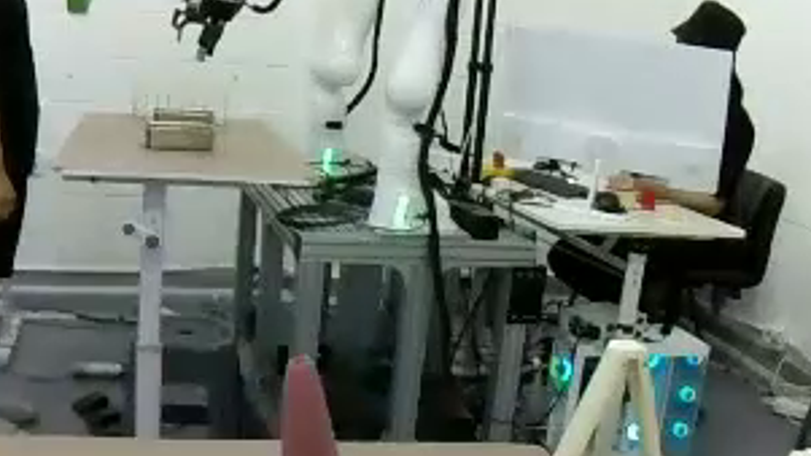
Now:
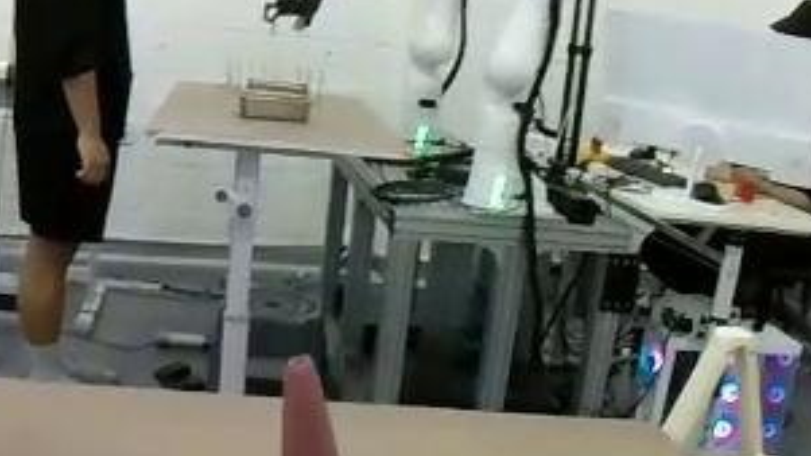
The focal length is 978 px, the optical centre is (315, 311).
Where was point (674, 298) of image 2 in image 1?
[583, 305]
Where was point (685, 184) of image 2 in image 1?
[587, 195]
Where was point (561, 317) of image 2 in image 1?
[472, 328]
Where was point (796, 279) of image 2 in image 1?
[705, 280]
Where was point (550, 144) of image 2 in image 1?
[455, 159]
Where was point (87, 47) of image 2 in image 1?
out of view
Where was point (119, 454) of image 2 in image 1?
out of view
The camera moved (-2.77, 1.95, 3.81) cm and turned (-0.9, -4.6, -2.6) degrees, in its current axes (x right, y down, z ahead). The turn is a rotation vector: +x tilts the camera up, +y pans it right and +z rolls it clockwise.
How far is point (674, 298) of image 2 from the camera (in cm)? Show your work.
Same point in image 1: (583, 305)
Lens distortion: too large to triangulate
Depth by eye ≈ 256.9 cm
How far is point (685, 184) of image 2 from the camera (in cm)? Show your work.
Same point in image 1: (587, 195)
Lens distortion: too large to triangulate
Depth by eye ≈ 250.5 cm
